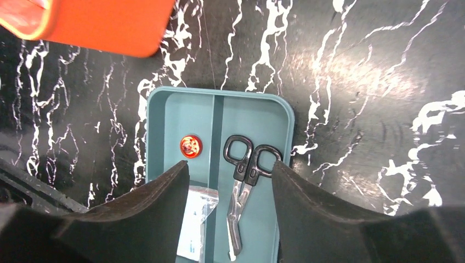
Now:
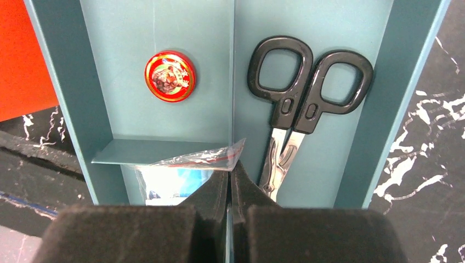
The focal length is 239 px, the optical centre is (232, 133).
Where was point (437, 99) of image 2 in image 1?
hidden
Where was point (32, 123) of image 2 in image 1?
[93, 198]
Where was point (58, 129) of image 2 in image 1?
hidden
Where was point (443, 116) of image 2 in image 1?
hidden
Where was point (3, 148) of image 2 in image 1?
[70, 210]
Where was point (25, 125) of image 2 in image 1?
[89, 198]
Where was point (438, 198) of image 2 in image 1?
out of view
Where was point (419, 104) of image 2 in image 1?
hidden
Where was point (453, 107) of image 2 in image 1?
hidden
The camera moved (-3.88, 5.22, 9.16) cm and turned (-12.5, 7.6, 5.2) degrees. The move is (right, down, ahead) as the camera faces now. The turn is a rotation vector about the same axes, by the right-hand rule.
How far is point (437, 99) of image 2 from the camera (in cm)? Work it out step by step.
In image 1: hidden, so can't triangulate
Estimated depth ≈ 16.0 cm
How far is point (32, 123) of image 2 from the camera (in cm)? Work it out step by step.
In image 1: (93, 198)
Lens distortion: small
Corrected for the turn = (93, 198) rotated by (12.5, -7.6, -5.2) degrees = (59, 162)
Parallax in y = 162 - 123 = 39 px
Pixels from centre = 162 - 133 = 29 px
Depth = (focal length · move down - pixels from centre · move ahead) / parallax = (239 · 5.22 - 29 · 9.16) / 39 = (1247.58 - 265.64) / 39 = 981.94 / 39 = 25.2 cm
